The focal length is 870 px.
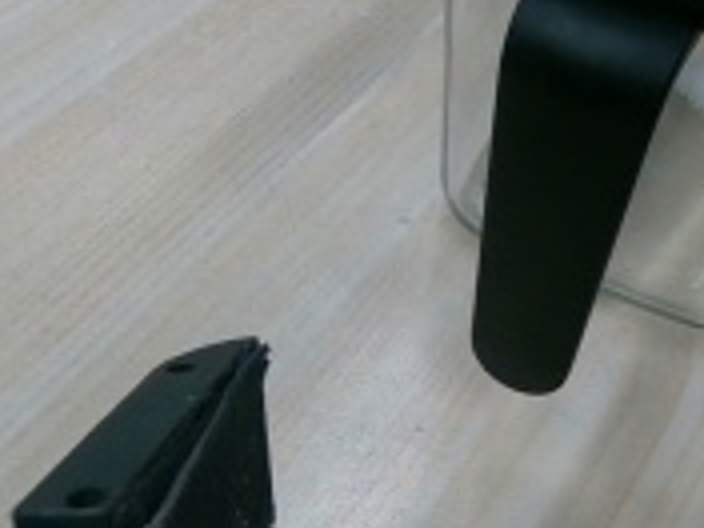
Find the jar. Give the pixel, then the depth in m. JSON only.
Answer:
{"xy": [686, 150], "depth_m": 0.126}

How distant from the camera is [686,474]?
0.136 m

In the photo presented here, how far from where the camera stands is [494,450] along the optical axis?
14.1 centimetres

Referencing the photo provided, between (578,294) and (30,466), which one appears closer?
(578,294)

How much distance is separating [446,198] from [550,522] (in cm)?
7.2

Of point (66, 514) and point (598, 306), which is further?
point (598, 306)

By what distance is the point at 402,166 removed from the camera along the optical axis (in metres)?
0.185

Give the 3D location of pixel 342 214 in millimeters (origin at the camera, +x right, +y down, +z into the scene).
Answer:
(-1, -10, 177)

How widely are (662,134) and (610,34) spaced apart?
3.8 cm

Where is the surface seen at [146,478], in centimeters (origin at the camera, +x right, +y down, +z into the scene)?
(-1.6, 1.7, 7.2)

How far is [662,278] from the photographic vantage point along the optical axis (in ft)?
0.477

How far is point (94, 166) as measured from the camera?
0.189 m

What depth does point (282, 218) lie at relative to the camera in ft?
0.581

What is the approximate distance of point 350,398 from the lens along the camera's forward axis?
0.492ft

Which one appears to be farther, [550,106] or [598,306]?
[598,306]

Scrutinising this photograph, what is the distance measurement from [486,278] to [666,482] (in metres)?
0.049

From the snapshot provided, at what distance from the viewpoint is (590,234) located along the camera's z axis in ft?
0.349

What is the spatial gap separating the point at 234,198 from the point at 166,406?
10.1cm
